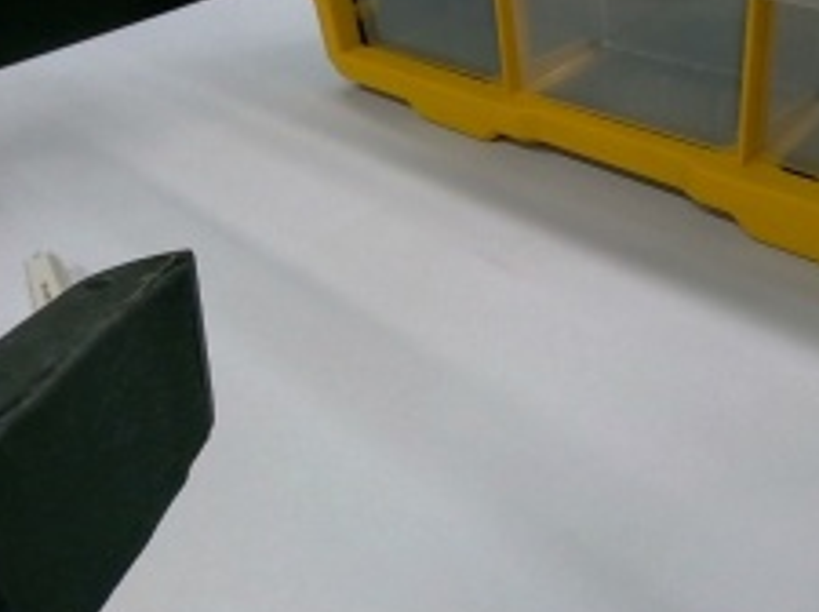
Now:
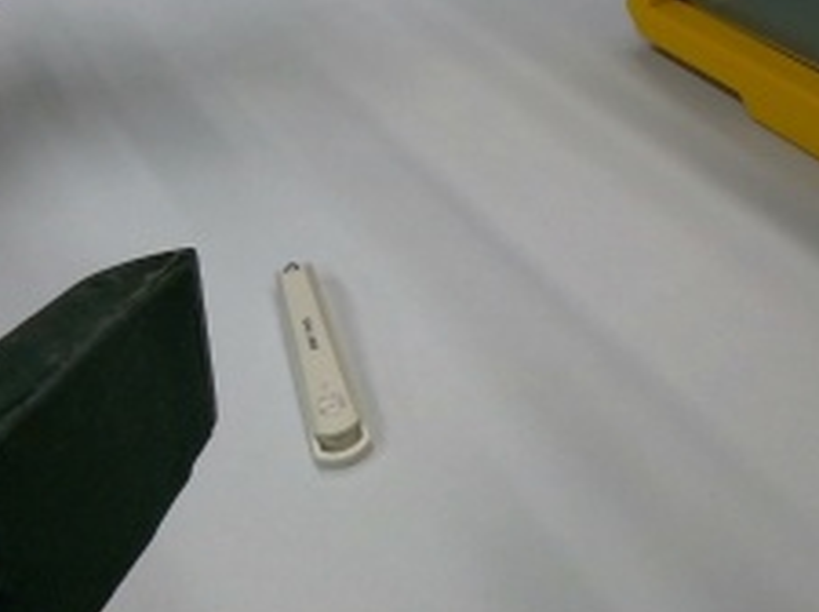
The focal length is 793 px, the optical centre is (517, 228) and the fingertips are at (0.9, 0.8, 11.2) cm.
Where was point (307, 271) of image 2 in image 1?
[49, 257]
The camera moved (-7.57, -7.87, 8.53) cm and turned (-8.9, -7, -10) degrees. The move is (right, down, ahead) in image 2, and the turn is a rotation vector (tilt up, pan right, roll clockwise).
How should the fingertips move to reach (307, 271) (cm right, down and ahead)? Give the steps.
Match in image 1: (49, 257)
Lens distortion: small
With the camera's turn undone = (49, 257) rotated by (8.9, 7, 10) degrees = (178, 66)
Shift in y = 66 − 271 = -205 px
Pixels from centre = 66 − 228 = -162 px
Depth = (focal length × move down − pixels from centre × move ahead) ÷ shift = (793 × (-7.87) − (-162) × 8.53) ÷ (-205) = (-6240.91 − (-1381.86)) ÷ (-205) = -4859.05 ÷ (-205) = 23.7 cm
Right of the camera = (x − centre x) × depth ÷ focal length = (307 − 517) × 23.7 ÷ 793 = -6.3 cm
Down from the camera = (y − centre y) × depth ÷ focal length = (271 − 228) × 23.7 ÷ 793 = 1.3 cm
Offset = (right, down, depth) − fingertips = (-6.3, 1.3, 23.7) − (0.9, 0.8, 11.2) = (-7.2, 0.5, 12.5) cm
Between the fingers? no
